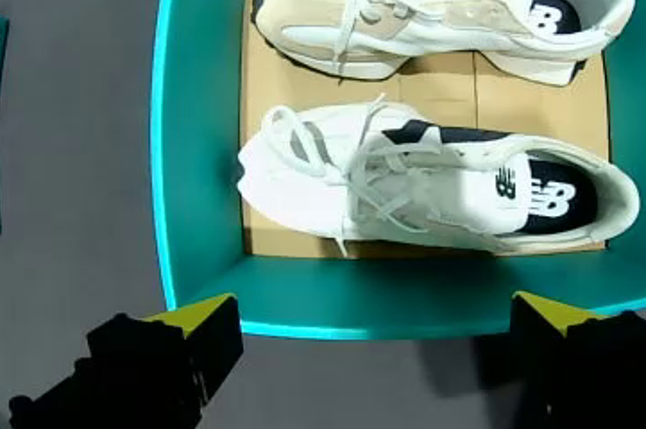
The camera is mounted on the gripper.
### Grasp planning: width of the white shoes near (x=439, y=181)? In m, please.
0.082 meters

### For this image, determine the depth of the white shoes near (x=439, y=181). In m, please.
0.231 meters

